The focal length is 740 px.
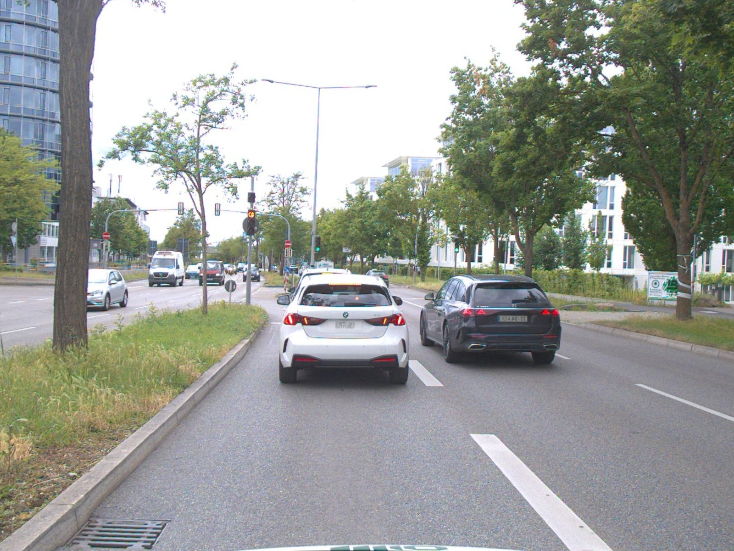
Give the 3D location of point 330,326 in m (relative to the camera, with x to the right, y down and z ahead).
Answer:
(-0.48, 0.63, 9.73)

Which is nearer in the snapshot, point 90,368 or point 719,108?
point 90,368

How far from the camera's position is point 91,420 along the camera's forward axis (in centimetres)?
637

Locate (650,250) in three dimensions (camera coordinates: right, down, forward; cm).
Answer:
(1392, -118, 3674)

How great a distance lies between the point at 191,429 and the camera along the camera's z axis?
7130 mm

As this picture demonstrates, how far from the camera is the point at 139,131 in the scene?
19070 millimetres

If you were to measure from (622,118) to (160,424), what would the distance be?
18677 millimetres

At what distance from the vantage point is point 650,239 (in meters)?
35.9

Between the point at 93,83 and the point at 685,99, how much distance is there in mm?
19293

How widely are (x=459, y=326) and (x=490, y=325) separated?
0.82 meters

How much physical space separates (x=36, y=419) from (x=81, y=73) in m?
4.83

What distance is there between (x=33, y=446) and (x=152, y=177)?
14.9m

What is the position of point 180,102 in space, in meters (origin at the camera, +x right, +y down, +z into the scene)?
(-4.90, -4.34, 19.34)

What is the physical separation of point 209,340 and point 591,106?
1412 centimetres

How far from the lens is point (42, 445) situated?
226 inches

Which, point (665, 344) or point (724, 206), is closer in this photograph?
point (665, 344)

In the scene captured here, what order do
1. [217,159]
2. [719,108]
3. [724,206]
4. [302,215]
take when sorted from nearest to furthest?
[217,159] < [719,108] < [724,206] < [302,215]

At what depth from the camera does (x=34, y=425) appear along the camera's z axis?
6175mm

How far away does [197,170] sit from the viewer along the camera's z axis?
17017 mm

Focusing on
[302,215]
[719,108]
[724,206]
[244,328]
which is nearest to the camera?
[244,328]

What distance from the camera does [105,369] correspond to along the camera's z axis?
8540mm

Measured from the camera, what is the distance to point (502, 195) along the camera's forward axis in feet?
117

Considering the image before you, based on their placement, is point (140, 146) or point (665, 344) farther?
point (140, 146)
